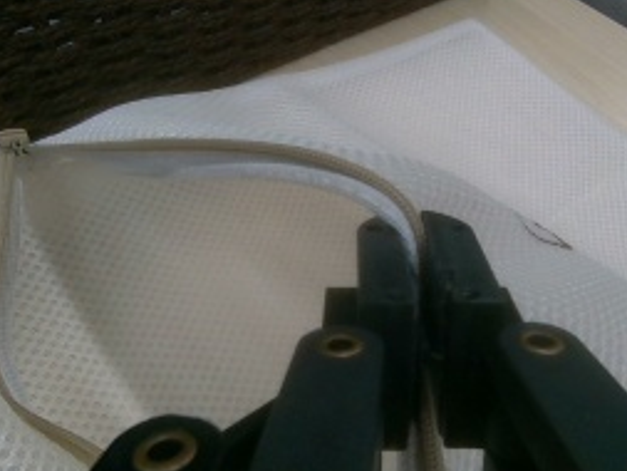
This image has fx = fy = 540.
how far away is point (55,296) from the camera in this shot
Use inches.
Approx. 7.5 inches.

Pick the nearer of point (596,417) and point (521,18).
Point (596,417).

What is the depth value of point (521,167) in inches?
Approx. 11.4 inches.

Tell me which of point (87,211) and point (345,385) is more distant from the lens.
Point (87,211).

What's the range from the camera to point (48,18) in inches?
Approx. 8.5 inches.

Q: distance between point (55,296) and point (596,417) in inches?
Approx. 7.0 inches.

